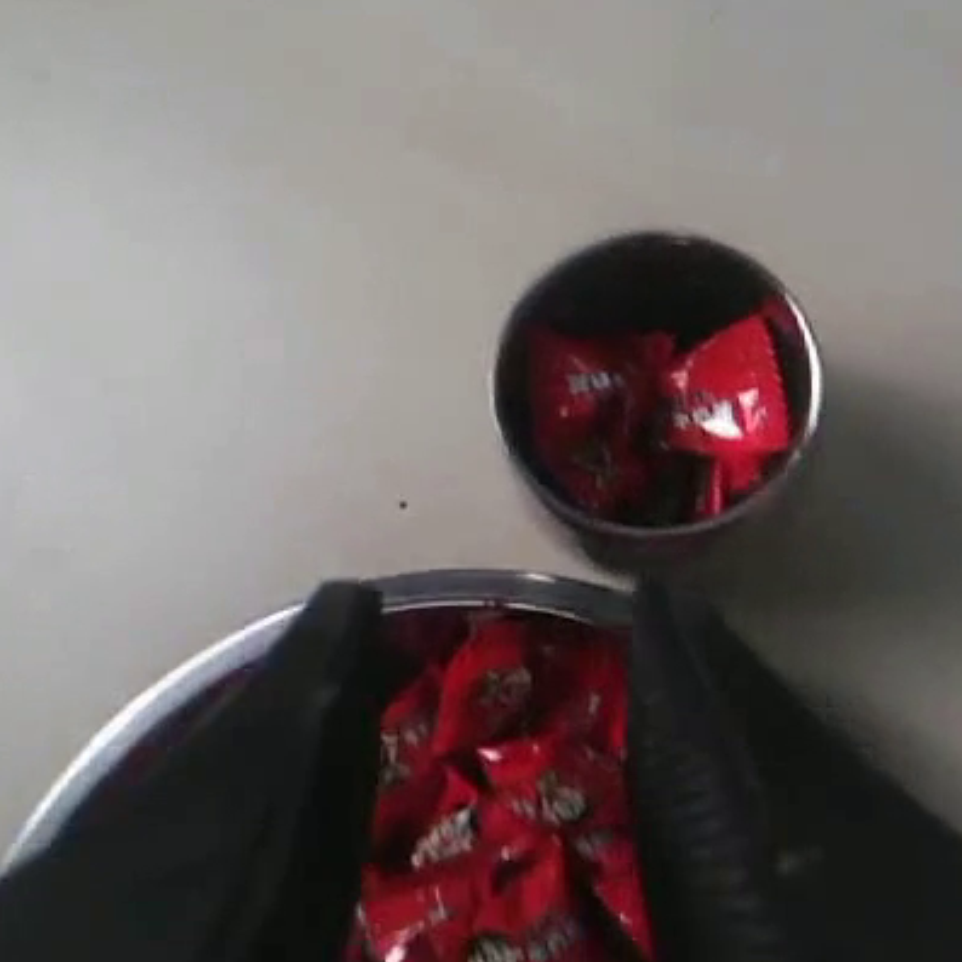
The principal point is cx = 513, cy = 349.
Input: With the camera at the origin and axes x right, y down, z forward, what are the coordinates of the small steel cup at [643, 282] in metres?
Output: [0.029, -0.014, 0.262]
